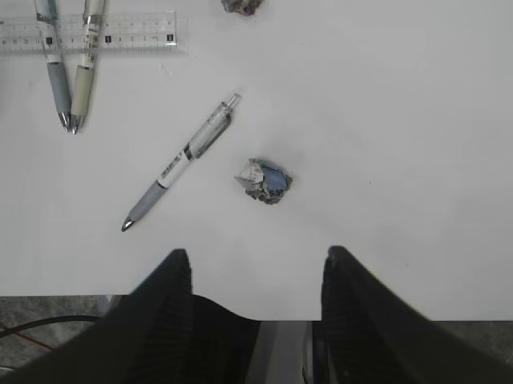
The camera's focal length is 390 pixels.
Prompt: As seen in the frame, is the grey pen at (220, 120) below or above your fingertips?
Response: above

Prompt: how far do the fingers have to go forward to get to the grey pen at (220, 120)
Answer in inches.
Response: 7.7 inches

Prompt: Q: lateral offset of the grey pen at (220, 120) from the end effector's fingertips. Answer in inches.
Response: 0.9 inches to the left

